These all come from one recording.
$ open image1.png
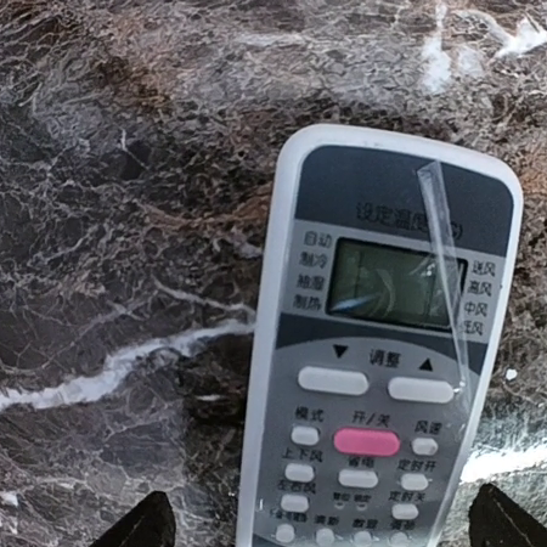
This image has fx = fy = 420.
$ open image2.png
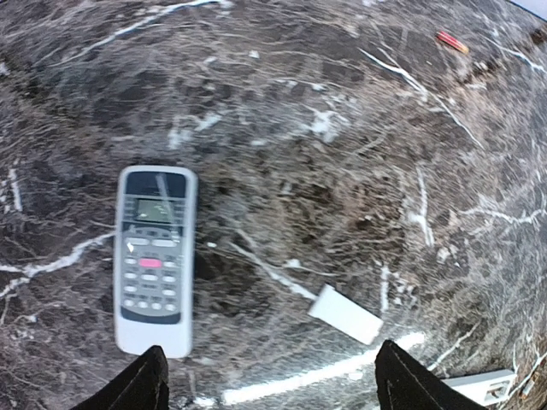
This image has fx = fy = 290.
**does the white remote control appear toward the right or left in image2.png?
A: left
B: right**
A: left

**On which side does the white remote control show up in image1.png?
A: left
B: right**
B: right

